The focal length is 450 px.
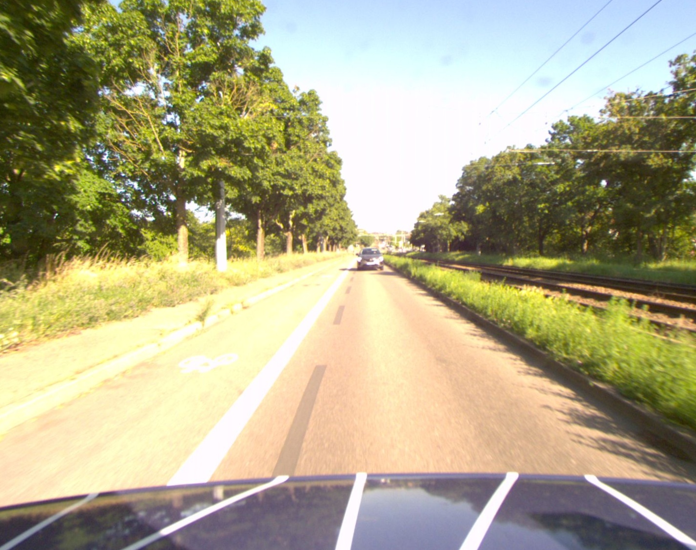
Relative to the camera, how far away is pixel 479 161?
58203 millimetres

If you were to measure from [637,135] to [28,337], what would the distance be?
28.8m

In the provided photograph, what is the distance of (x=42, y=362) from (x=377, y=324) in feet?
19.2

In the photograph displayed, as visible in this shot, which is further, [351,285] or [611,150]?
[611,150]

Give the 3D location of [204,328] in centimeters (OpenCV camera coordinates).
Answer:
(-292, 108, 930)

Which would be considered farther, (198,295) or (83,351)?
(198,295)

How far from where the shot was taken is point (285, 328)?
31.4 feet

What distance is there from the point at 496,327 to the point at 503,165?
46810mm

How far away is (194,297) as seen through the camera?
13.1 m

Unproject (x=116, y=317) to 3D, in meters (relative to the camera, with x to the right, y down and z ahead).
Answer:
(-4.76, 0.86, 9.42)

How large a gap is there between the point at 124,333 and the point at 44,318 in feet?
4.40

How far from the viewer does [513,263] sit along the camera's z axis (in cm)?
2991

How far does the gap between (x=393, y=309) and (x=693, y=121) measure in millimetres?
22806

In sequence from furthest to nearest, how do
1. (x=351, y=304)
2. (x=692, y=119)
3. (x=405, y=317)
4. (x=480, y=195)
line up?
(x=480, y=195), (x=692, y=119), (x=351, y=304), (x=405, y=317)

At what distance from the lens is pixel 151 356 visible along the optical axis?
7159mm

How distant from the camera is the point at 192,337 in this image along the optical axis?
8787 millimetres

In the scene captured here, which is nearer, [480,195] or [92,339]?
[92,339]

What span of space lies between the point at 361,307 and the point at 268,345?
465 centimetres

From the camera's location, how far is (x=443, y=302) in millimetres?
12254

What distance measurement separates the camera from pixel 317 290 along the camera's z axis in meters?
17.5

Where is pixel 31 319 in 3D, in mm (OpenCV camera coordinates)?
(-5357, 736, 7800)

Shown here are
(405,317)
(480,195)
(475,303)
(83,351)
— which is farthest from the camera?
(480,195)

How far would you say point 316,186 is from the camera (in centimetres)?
2655
